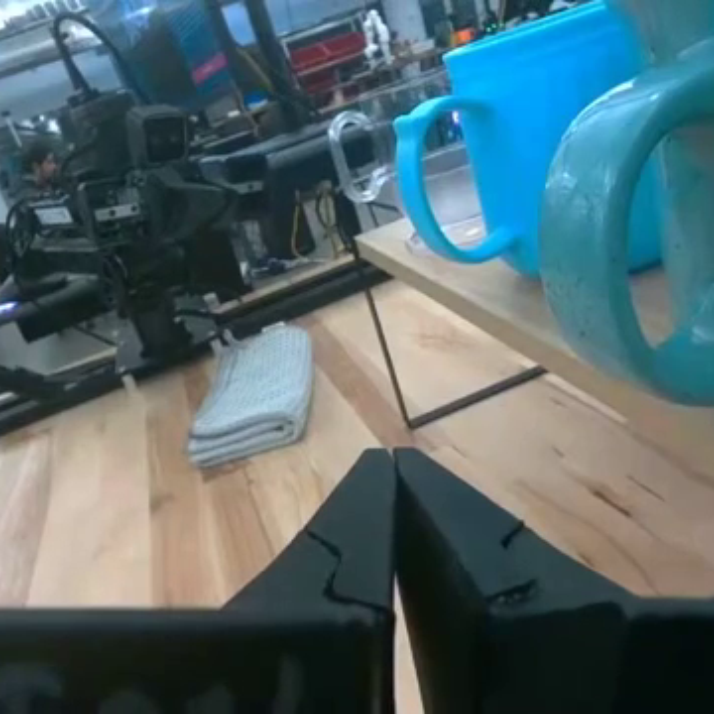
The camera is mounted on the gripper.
what's the forward distance to the blue mug @ (536,70) from the fingertips along the tool axis
Use a full sentence.
Answer:
Moving straight along its axis, the tool tip reaches the level of the blue mug @ (536,70) after 12.4cm.
Operator check: the blue mug @ (536,70) left or right of TCP? Use a full sentence.
Answer:
The side of the gripper that the blue mug @ (536,70) is on is the right.
Give the up/down error between the gripper's forward axis and the blue mug @ (536,70), measured in the wrist camera view. Use a full sentence.
Answer:
The up/down offset of the blue mug @ (536,70) from the tool axis, in the gripper frame, is 7.0cm up.
